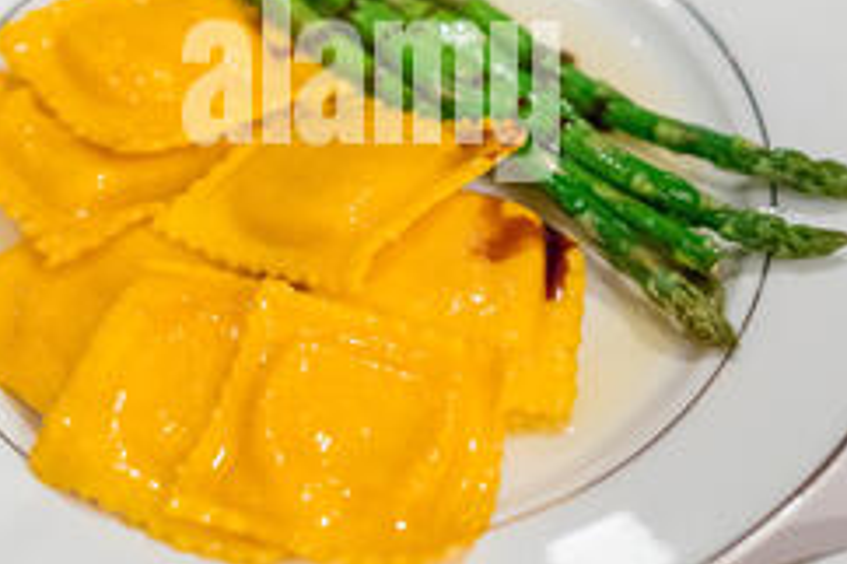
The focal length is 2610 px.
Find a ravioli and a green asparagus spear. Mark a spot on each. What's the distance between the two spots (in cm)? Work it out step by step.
Ravioli: at (320, 204), depth ≈ 59.1 cm
Green asparagus spear: at (505, 85), depth ≈ 62.6 cm
Gap in the image plane ≈ 5.2 cm
Depth gap = 62.6 - 59.1 = 3.5 cm
Straight-line distance = sqrt(gap in the image plane^2 + depth gap^2) = sqrt(5.2^2 + 3.5^2) = 6.3 cm
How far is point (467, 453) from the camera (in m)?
0.543
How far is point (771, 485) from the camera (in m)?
0.524
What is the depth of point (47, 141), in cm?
61.3
